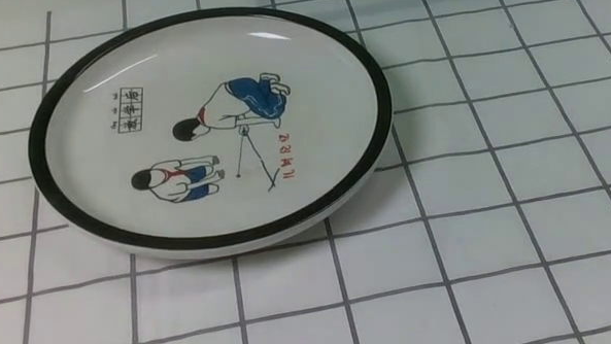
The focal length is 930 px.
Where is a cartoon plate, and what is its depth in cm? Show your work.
Position in the image: (212, 123)
Edges: (37, 183), (386, 84)
Span in pixels = sqrt((386 - 37)**2 + (183 - 84)**2) = 363 px
True span ~ 18.3 cm
Distance from the camera = focal length * true span / span in pixels = 930 * 18.3 / 363 = 46.9 cm
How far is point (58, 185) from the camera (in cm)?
46.3
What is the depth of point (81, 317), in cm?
42.1
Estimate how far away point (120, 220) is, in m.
0.454
